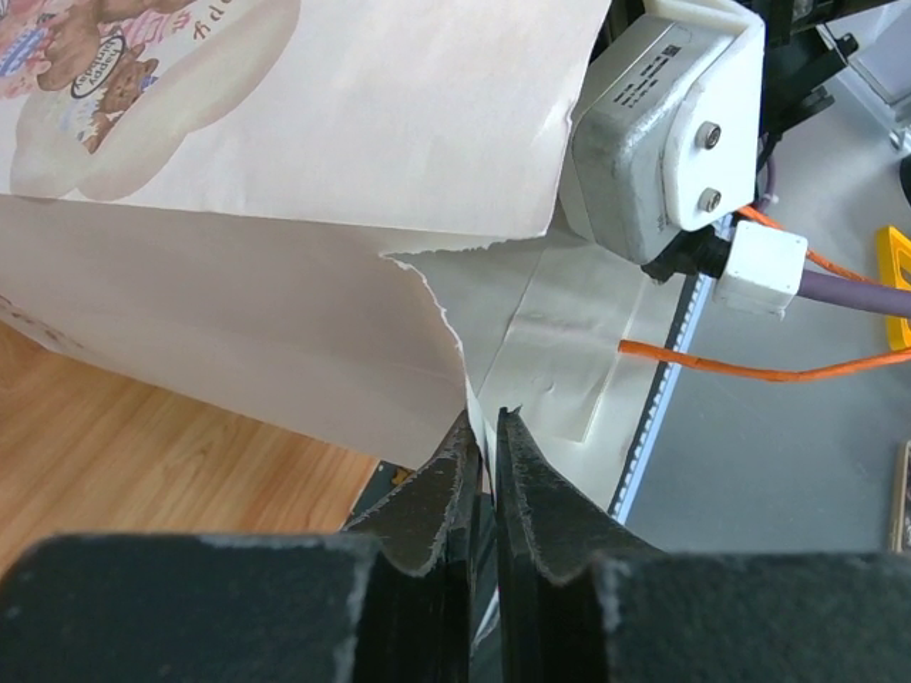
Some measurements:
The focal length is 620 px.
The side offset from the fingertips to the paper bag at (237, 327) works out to 6.5 cm to the left.
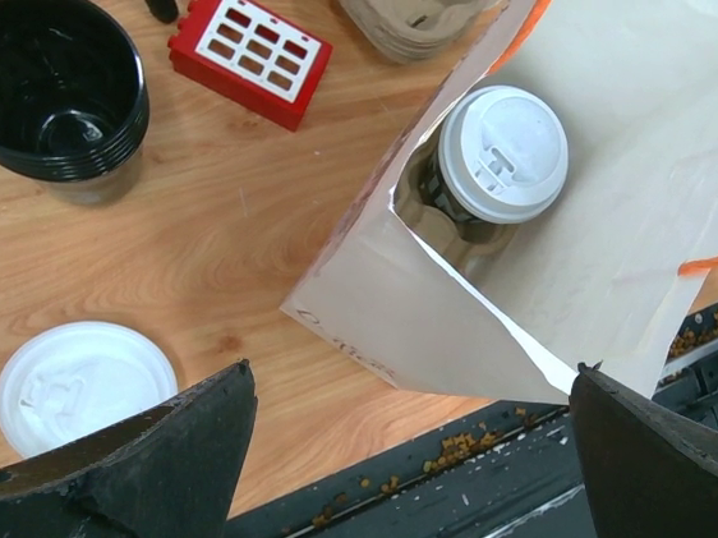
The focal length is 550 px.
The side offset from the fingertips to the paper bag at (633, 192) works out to 11.5 cm to the right.
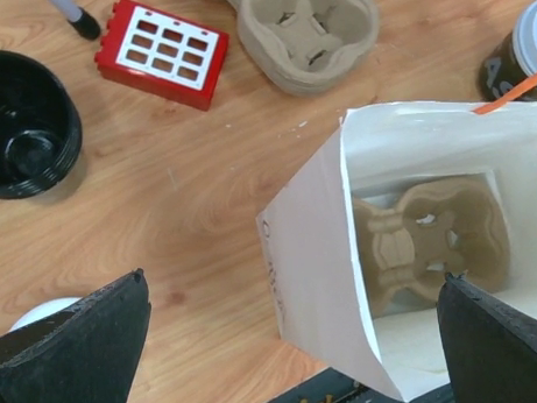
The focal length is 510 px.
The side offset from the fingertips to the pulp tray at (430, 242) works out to 12.8 cm to the right.
